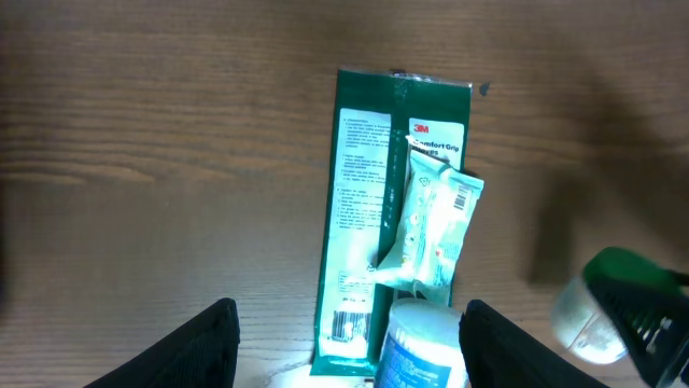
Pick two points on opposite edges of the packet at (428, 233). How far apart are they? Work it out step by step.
True size ≈ 12.4 cm
Edges: (411, 291), (448, 166)
Size in pixels = √((448 - 411)² + (291 - 166)²) = 130 px
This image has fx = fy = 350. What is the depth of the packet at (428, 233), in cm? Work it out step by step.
Distance from the camera = focal length · true size / size in pixels = 350 · 12.4 / 130 = 33.4 cm
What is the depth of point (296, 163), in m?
0.348
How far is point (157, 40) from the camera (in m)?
0.334
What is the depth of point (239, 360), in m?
0.337
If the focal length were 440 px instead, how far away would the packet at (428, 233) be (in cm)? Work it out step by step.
Distance from the camera = focal length · true size / size in pixels = 440 · 12.4 / 130 = 42.0 cm
